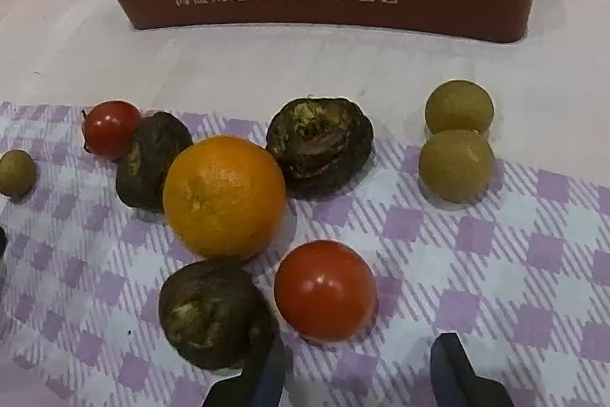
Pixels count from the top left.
If the dark wrinkled fruit near (x=212, y=315) were picked up and set down at the red tomato near (x=325, y=289), which way would it have moved across the image: left or right?
(1) right
(2) left

1

Is a finger opening of 70 mm wide enough for the red tomato near (x=325, y=289)?
(1) No
(2) Yes

2

